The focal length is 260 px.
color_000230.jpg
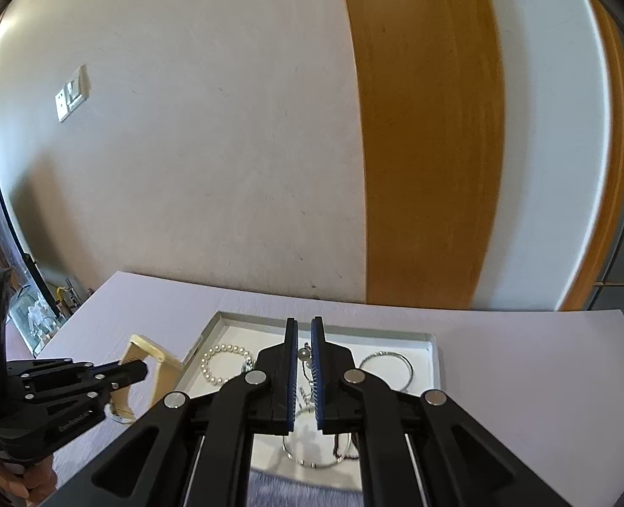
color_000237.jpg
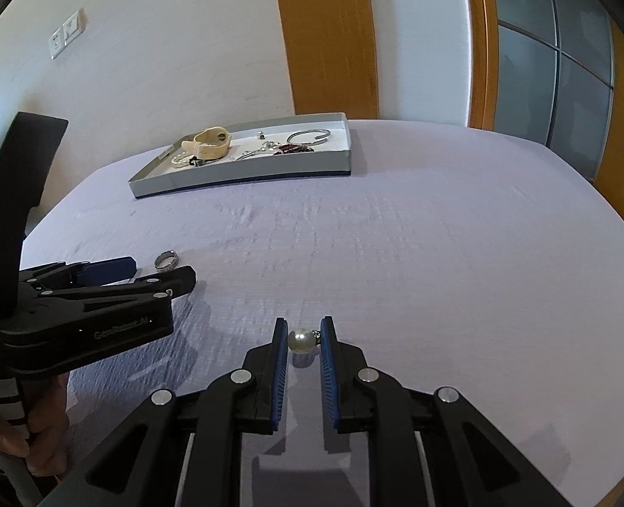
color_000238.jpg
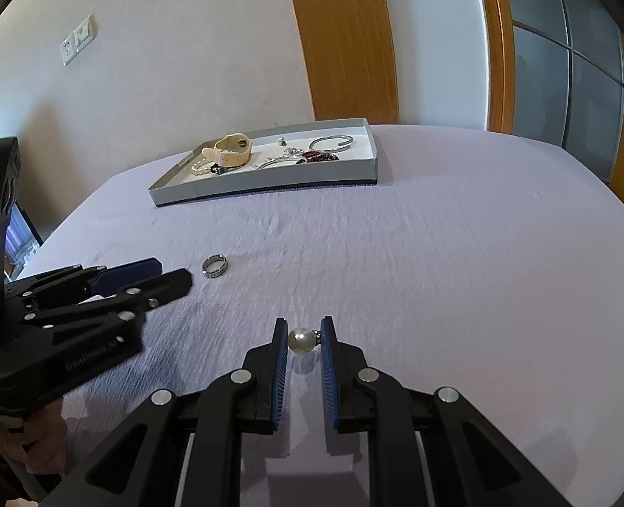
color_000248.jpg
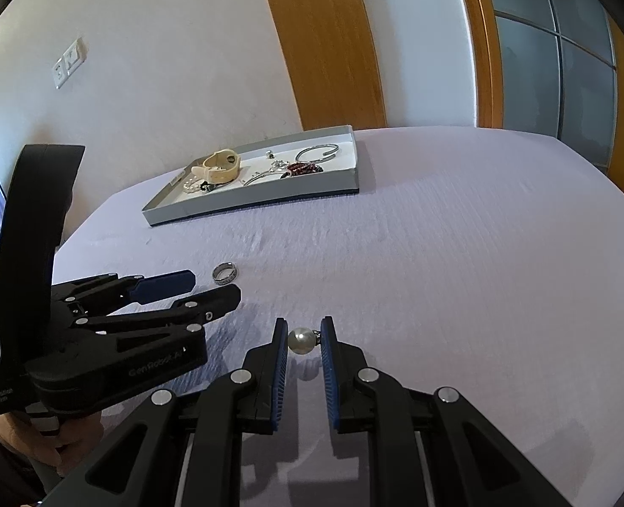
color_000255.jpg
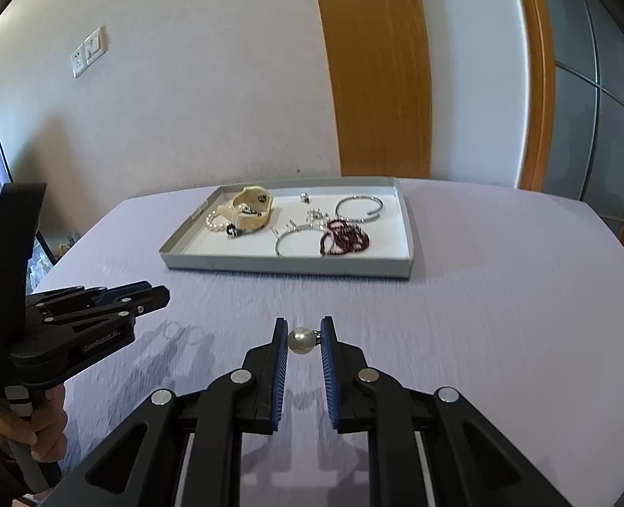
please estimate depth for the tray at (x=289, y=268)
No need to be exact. 263 mm.
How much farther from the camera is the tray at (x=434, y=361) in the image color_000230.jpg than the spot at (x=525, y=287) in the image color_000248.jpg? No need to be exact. 116 mm.
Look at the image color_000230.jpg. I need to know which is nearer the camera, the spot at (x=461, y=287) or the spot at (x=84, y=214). The spot at (x=461, y=287).
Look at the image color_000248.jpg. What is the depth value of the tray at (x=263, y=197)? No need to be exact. 283 mm.
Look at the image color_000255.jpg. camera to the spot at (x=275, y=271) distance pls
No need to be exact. 277 mm.
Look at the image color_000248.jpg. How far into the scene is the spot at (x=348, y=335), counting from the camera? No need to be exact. 150 mm.
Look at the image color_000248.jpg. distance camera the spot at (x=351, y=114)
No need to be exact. 440 mm.
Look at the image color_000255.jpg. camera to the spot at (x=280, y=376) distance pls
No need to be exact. 82 mm.
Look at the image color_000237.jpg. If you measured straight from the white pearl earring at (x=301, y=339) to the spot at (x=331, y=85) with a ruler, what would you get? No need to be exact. 464 mm.
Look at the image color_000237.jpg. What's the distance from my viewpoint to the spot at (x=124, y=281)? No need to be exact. 176 mm.
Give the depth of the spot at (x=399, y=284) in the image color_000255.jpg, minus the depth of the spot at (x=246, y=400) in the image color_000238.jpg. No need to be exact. 175 mm.
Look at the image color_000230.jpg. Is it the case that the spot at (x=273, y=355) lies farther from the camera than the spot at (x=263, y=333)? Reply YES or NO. NO.
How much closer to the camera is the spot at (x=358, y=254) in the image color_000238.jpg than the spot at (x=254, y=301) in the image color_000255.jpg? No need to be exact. 58 mm.
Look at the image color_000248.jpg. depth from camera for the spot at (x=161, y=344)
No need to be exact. 86 mm.
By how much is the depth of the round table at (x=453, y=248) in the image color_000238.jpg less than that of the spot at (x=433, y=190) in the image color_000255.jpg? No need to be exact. 205 mm.
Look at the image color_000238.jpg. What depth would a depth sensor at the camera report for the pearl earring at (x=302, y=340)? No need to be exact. 118 mm.
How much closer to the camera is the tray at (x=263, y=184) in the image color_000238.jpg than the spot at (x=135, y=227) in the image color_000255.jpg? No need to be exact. 156 mm.
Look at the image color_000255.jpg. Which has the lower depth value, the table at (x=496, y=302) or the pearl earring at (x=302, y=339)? The pearl earring.
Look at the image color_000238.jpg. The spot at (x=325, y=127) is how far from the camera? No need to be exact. 402 mm.
